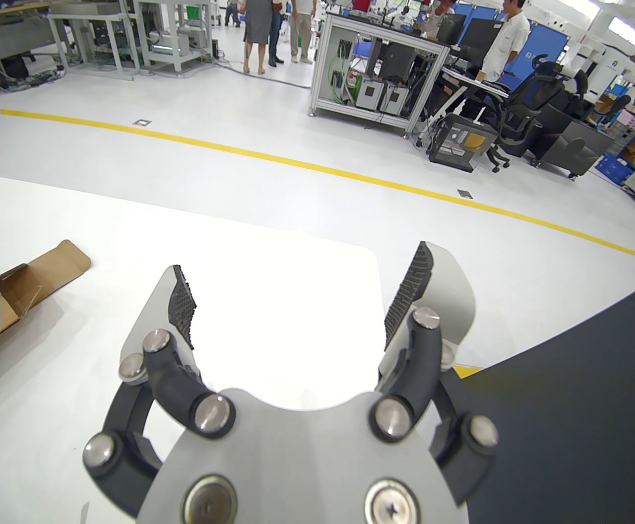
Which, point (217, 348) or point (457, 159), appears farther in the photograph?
point (457, 159)

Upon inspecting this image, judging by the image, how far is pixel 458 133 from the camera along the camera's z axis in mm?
2195

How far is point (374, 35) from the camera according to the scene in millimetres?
2095

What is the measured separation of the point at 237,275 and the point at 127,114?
2.684m

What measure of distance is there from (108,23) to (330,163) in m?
3.143

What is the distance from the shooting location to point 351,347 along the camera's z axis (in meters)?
0.327

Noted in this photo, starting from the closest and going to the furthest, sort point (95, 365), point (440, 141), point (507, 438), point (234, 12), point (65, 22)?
point (95, 365), point (507, 438), point (440, 141), point (65, 22), point (234, 12)

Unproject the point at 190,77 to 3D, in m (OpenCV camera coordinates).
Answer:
(-1.487, -2.352, 3.012)

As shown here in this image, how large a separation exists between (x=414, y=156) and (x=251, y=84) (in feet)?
7.778

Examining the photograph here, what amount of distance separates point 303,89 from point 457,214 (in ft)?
9.243

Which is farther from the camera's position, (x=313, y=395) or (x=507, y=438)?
(x=507, y=438)

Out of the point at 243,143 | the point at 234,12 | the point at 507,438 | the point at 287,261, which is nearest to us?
the point at 287,261

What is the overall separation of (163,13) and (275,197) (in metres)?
3.821

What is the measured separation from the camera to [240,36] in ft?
17.868

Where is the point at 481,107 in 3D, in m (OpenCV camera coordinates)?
(1.817, -1.527, 2.266)

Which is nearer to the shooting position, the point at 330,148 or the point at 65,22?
the point at 330,148

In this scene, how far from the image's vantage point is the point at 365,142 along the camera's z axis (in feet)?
7.937

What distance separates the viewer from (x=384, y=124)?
2863 mm

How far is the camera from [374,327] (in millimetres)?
351

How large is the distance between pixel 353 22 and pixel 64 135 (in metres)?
2.665

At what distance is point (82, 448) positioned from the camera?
0.219 meters

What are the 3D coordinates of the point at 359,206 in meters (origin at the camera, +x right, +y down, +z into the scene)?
(0.381, -0.350, 1.682)

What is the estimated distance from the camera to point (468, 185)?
218.0cm
